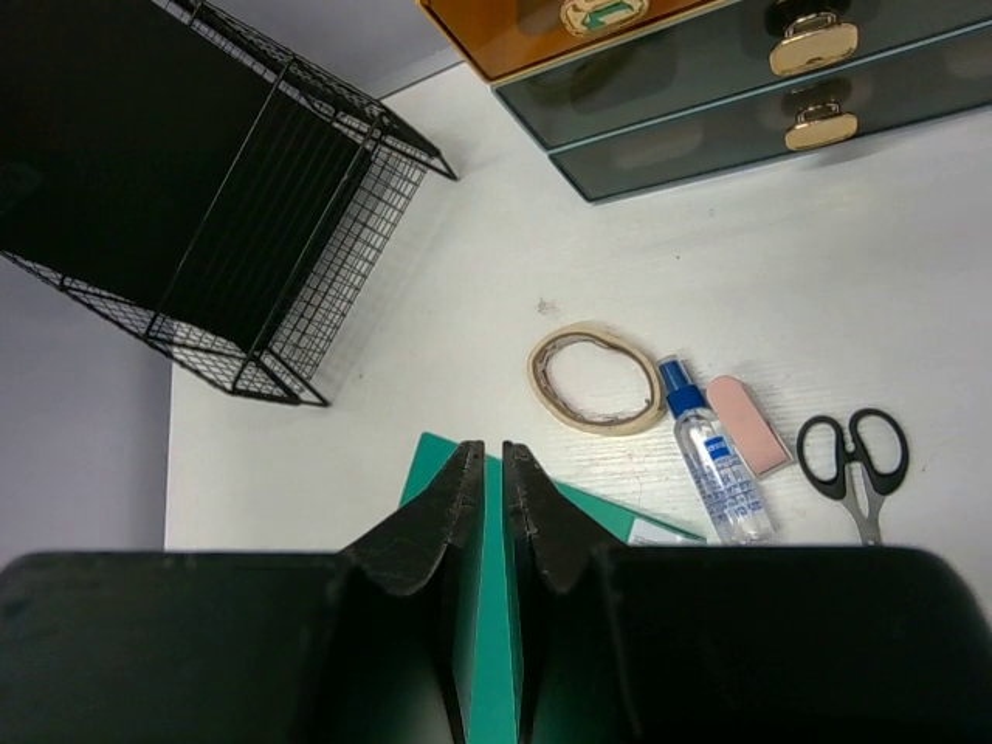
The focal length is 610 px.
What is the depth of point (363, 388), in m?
0.566
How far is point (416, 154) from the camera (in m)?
0.576
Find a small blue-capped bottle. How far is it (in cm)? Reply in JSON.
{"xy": [729, 489], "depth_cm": 37.6}
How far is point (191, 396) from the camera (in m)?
0.691
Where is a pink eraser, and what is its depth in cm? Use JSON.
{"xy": [763, 450], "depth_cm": 36.6}
